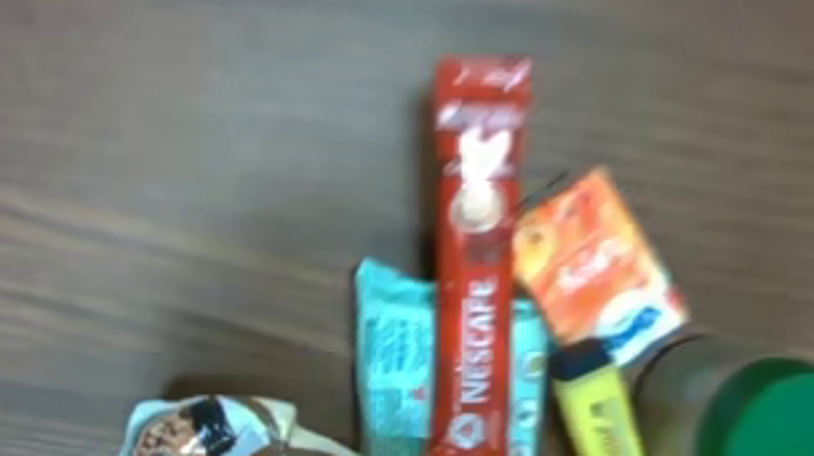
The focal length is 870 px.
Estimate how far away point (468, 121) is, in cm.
30.4
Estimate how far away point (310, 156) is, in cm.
34.1
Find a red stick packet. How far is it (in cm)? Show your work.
Pixel: (481, 97)
Opposite edges: (436, 259), (511, 264)
Span in pixels = sqrt((511 - 436)^2 + (264 - 259)^2) = 75 px
True span ≈ 2.7 cm
Depth = focal length * true span / span in pixels = 870 * 2.7 / 75 = 31.3 cm
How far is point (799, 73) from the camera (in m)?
0.374
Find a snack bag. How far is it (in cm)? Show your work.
Pixel: (596, 278)
Opposite edges: (547, 202), (643, 352)
Span in pixels = sqrt((643 - 547)^2 + (352 - 202)^2) = 178 px
True span ≈ 7.3 cm
Depth = focal length * true span / span in pixels = 870 * 7.3 / 178 = 35.7 cm
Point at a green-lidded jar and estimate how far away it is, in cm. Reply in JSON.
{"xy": [761, 425], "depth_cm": 29.7}
